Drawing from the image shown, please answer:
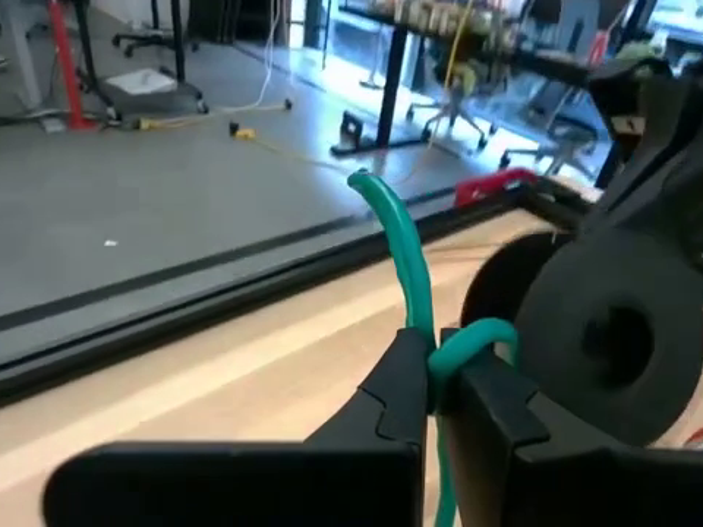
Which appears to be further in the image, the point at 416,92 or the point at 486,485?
the point at 416,92

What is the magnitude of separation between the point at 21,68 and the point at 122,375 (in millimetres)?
3105

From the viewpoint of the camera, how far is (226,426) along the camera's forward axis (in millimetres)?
290

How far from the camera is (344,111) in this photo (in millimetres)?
3313

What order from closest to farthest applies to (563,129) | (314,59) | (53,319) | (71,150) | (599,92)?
1. (599,92)
2. (53,319)
3. (71,150)
4. (563,129)
5. (314,59)

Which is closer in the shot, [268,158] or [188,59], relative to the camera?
[268,158]

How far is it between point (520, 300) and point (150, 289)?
165.3 centimetres

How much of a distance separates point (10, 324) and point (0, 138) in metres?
1.547

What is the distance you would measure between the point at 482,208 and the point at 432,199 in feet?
6.652

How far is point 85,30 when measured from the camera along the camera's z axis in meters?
2.894

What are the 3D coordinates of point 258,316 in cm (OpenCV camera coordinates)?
(-7.2, 4.2, 37.4)

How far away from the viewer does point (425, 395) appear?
0.070 metres

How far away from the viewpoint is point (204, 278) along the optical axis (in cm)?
171.9

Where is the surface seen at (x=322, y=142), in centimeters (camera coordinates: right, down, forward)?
(-17.6, -76.9, 304.6)

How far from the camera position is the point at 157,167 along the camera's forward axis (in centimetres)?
243.8

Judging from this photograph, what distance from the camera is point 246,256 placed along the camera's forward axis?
1.868 m

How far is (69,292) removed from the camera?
1.581 m

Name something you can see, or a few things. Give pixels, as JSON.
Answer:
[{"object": "green cord", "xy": [418, 300]}]
